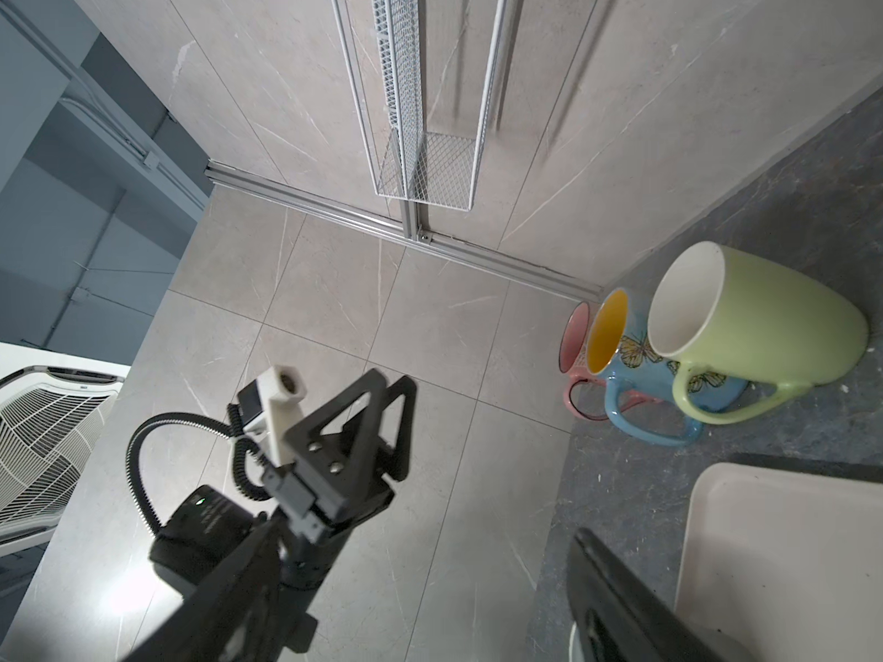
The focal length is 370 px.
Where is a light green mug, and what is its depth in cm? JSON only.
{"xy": [743, 318], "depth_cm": 23.8}
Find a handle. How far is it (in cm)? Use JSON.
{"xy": [787, 391], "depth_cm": 26.2}
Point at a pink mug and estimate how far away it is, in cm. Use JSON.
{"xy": [574, 364], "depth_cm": 42.7}
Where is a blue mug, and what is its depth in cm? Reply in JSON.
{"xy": [625, 362], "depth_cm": 33.4}
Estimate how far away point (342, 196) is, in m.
0.83
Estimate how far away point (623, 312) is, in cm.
38.0
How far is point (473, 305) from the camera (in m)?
0.84
